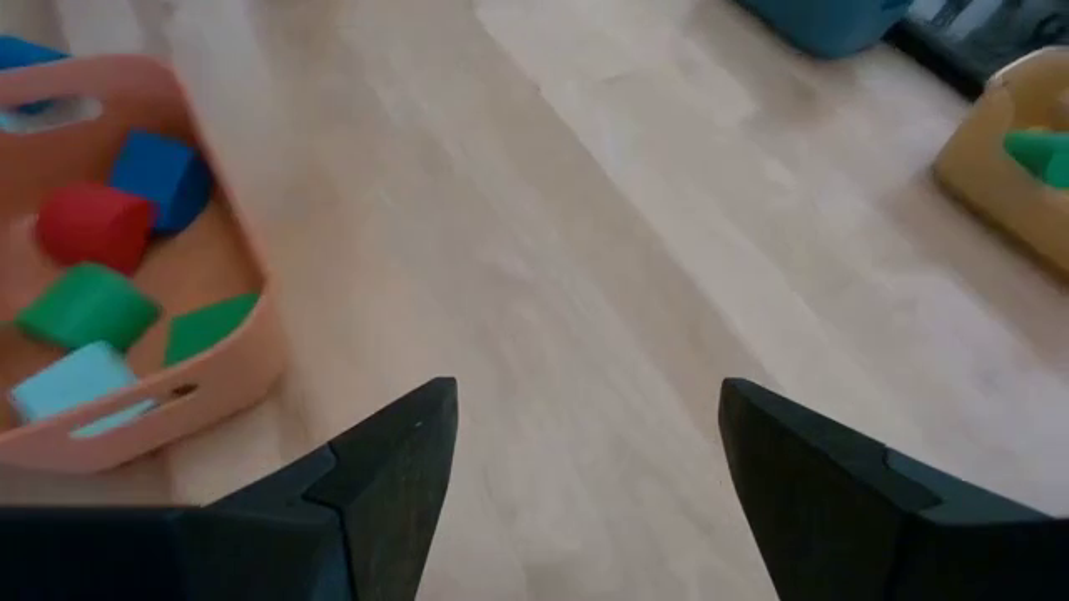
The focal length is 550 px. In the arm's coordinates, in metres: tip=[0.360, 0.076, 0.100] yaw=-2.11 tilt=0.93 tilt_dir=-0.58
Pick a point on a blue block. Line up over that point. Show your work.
Blue block: pixel (161, 172)
Spot straight below the gripper: (554, 511)
Gap right in the picture ~ -0.171 m
Gap up in the picture ~ 0.128 m
Picture right, in the arm's axes = (cos(yaw), sin(yaw)) = (cos(-2.11), sin(-2.11)) = (-0.513, -0.858)
Picture up, in the arm's axes = (-sin(yaw), cos(yaw)) = (0.858, -0.513)
Move = gap right * picture right + gap up * picture up = -0.171 * (-0.513, -0.858) + 0.128 * (0.858, -0.513) = (0.198, 0.081) m
Target = tip + move = (0.360, 0.076) + (0.198, 0.081) = (0.558, 0.157) m
Length of the move = sqrt(0.198**2 + 0.081**2) = 0.214 m
Lined up to begin with (within 0.02 m)? 0.214 >= 0.02, so no
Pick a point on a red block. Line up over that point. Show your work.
Red block: pixel (94, 219)
Spot straight below the gripper: (554, 511)
Gap right in the picture ~ -0.183 m
Gap up in the picture ~ 0.097 m
Picture right, in the arm's axes = (cos(yaw), sin(yaw)) = (cos(-2.11), sin(-2.11)) = (-0.513, -0.858)
Picture up, in the arm's axes = (-sin(yaw), cos(yaw)) = (0.858, -0.513)
Move = gap right * picture right + gap up * picture up = -0.183 * (-0.513, -0.858) + 0.097 * (0.858, -0.513) = (0.177, 0.107) m
Target = tip + move = (0.360, 0.076) + (0.177, 0.107) = (0.537, 0.183) m
Length of the move = sqrt(0.177**2 + 0.107**2) = 0.207 m
Lined up to begin with (within 0.02 m)? 0.207 >= 0.02, so no
